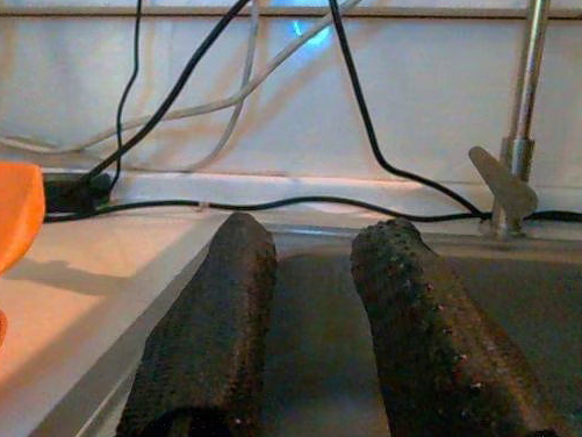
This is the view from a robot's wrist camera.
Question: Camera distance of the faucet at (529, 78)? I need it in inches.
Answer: 15.6 inches

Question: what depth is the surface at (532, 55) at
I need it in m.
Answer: 0.390 meters

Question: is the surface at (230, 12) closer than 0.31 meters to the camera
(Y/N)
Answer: N

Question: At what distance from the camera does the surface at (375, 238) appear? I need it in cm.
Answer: 9.6 centimeters

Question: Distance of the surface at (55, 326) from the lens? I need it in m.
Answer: 0.258 meters

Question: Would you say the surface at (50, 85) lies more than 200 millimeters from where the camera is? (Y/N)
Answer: Y

